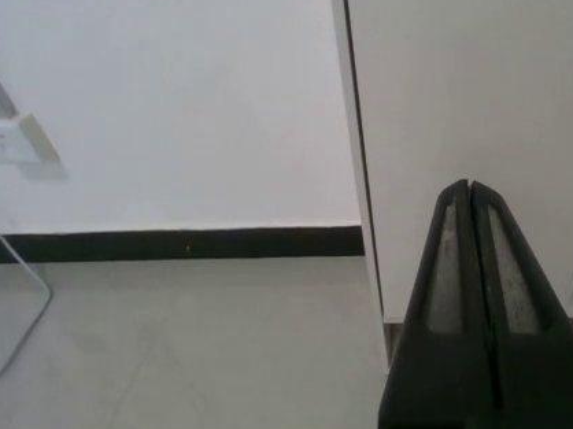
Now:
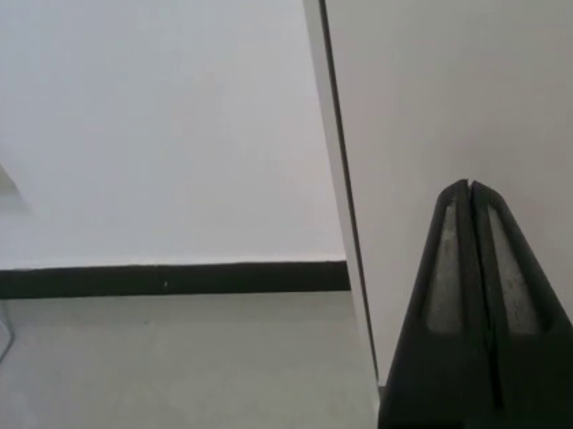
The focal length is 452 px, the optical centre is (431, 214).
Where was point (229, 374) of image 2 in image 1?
[249, 325]
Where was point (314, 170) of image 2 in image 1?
[326, 139]
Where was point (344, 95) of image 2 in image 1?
[363, 46]
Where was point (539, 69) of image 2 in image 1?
[518, 25]
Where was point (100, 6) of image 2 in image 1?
out of view
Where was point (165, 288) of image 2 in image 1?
[187, 252]
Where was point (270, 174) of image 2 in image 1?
[286, 143]
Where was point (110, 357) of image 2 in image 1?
[140, 311]
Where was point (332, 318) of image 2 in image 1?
[341, 278]
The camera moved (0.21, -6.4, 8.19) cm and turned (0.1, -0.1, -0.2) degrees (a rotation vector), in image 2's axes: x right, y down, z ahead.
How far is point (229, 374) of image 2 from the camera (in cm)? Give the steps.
Match in image 1: (249, 325)
Lens distortion: small
Corrected for the turn = (249, 325) rotated by (-0.1, 0.1, 0.2) degrees = (249, 325)
Shift in y = 325 - 374 = -49 px
Pixels from centre = 325 - 214 = 111 px
Depth = (focal length · move down - pixels from centre · move ahead) / shift = (452 · (-6.4) - 111 · 8.19) / (-49) = (-2892.8 - 909.09) / (-49) = -3801.89 / (-49) = 77.6 cm
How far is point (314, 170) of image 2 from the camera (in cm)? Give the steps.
Match in image 1: (326, 139)
Lens distortion: small
Corrected for the turn = (326, 139) rotated by (-0.1, 0.1, 0.2) degrees = (327, 139)
Shift in y = 139 - 170 = -31 px
Pixels from centre = 139 - 214 = -75 px
Depth = (focal length · move down - pixels from centre · move ahead) / shift = (452 · (-6.4) - (-75) · 8.19) / (-31) = (-2892.8 - (-614.25)) / (-31) = -2278.55 / (-31) = 73.5 cm
